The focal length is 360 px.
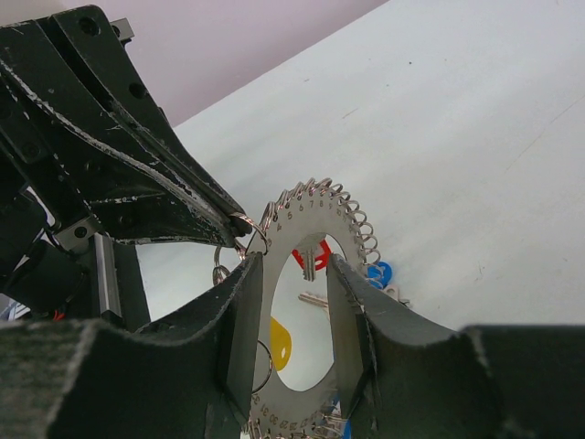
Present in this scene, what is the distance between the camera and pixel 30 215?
1.090ft

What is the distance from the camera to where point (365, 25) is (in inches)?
24.14

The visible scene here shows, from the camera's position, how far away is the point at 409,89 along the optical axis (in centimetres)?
44.8

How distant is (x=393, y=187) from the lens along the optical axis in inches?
13.76

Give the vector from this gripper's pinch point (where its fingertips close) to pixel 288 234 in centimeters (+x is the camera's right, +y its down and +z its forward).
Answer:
(-0.3, -1.1, 2.6)

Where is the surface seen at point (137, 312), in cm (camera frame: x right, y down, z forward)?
(-16.3, 9.3, 36.5)

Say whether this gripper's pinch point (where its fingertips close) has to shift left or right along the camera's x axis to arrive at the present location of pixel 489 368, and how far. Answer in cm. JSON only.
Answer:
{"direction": "right", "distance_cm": 1.9}

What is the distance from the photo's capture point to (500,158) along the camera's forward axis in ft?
1.080

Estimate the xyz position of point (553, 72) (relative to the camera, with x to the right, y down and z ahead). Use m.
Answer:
(0.275, -0.160, 0.379)

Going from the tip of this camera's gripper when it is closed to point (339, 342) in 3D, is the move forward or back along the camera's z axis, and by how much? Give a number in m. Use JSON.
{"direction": "back", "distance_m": 0.047}

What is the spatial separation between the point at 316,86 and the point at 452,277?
366 millimetres

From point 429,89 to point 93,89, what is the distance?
1.272 feet

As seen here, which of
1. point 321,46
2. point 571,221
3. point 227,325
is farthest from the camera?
point 321,46

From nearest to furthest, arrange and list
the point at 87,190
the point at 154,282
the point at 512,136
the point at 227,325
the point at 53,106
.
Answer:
1. the point at 227,325
2. the point at 53,106
3. the point at 87,190
4. the point at 512,136
5. the point at 154,282

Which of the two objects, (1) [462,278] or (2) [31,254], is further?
(2) [31,254]

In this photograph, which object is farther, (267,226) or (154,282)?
(154,282)

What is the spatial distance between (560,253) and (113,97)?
29.9cm

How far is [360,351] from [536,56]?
478 mm

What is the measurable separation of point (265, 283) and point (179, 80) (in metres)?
0.553

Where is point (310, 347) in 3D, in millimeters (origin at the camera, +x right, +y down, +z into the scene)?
(10, 96, 272)

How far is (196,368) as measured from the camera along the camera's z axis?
0.183 feet

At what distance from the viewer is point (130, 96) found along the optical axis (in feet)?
0.529

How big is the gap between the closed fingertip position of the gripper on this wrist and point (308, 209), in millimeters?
44

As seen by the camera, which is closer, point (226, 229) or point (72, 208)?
point (226, 229)

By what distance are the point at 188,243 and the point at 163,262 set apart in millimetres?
34

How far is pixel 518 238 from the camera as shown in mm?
273

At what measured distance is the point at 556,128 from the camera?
330 mm
